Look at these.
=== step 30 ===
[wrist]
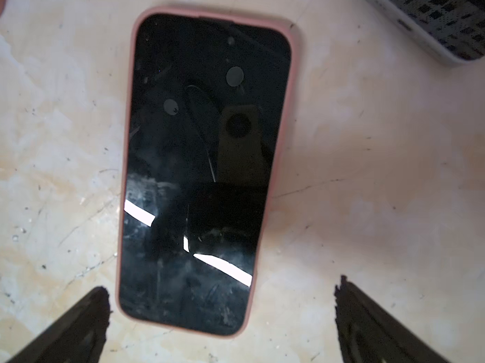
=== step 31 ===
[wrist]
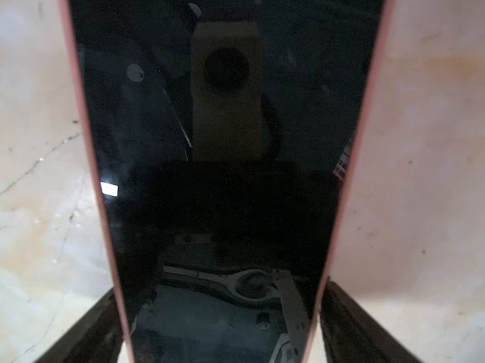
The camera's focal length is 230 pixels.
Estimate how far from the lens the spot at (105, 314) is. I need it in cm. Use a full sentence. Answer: Seen from the camera, the spot at (105, 314) lies at a depth of 7.5 centimetres.
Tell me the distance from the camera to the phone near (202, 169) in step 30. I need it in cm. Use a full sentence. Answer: The distance from the camera to the phone near (202, 169) in step 30 comes out to 11.4 centimetres.
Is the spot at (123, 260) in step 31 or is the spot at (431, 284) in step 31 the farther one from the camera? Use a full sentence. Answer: Of the pair the spot at (123, 260) in step 31 and the spot at (431, 284) in step 31, the one farther out is the spot at (431, 284) in step 31.
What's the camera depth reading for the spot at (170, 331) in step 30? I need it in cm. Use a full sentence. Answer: Seen from the camera, the spot at (170, 331) in step 30 lies at a depth of 14.0 centimetres.
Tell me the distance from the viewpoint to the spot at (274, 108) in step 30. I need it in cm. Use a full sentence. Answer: The distance between the lens and the spot at (274, 108) in step 30 is 10.9 centimetres.
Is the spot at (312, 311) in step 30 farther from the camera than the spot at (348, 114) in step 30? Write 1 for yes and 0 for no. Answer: 1
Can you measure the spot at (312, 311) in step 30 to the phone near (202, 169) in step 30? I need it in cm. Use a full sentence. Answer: The distance separating the spot at (312, 311) in step 30 and the phone near (202, 169) in step 30 is roughly 9.9 centimetres.
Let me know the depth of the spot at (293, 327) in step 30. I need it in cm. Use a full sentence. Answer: The z-distance from the camera to the spot at (293, 327) in step 30 is 14.2 centimetres.
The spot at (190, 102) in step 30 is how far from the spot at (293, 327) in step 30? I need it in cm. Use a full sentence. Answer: The vector from the spot at (293, 327) in step 30 to the spot at (190, 102) in step 30 has a length of 13.1 centimetres.
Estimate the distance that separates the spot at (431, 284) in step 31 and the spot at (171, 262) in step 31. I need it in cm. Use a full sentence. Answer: The spot at (171, 262) in step 31 lies at a distance from the spot at (431, 284) in step 31 of about 10.5 centimetres.
